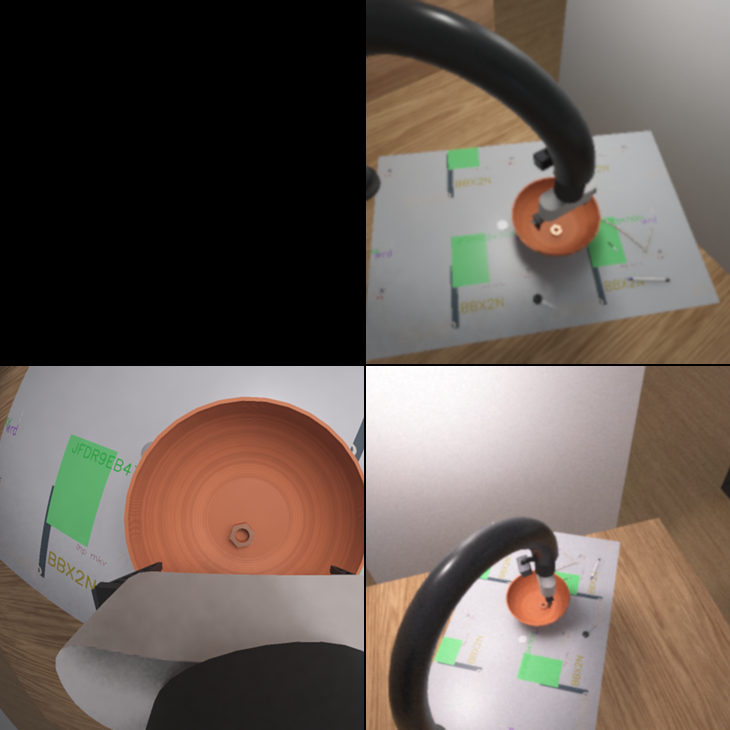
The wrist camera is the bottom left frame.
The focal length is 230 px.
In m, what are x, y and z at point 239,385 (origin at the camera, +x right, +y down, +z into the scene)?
(0.044, -0.149, 0.170)

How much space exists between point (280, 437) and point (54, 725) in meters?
0.765

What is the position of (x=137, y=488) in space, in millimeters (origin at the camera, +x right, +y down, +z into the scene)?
(-33, -42, 160)

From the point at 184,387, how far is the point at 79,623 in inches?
11.82

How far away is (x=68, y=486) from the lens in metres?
0.235

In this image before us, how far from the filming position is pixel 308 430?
0.128 metres

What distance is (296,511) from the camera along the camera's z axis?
0.181 m

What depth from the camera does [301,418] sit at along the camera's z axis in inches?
4.76

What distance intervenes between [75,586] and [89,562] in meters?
0.042

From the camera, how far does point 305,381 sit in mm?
153

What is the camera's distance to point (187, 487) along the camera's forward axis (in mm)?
191

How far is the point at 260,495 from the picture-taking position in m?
0.187

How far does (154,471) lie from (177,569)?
8.3cm

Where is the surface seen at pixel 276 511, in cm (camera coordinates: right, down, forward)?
(8.2, -3.3, 18.7)

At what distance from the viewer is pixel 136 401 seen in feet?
0.642

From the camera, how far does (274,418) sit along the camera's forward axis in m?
0.134
